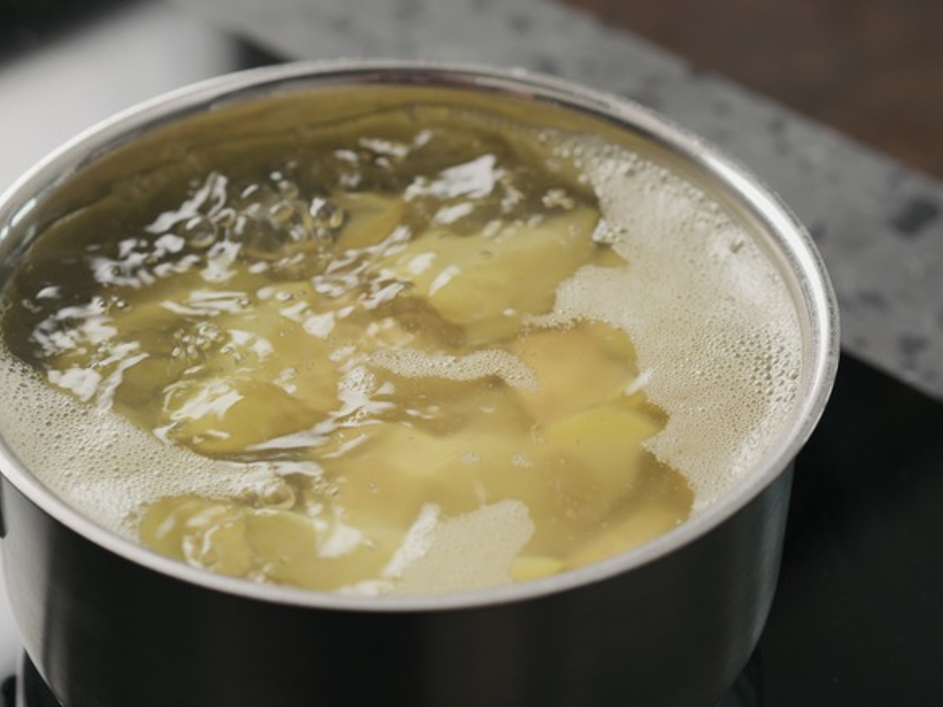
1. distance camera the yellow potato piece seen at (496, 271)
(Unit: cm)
58.9 cm
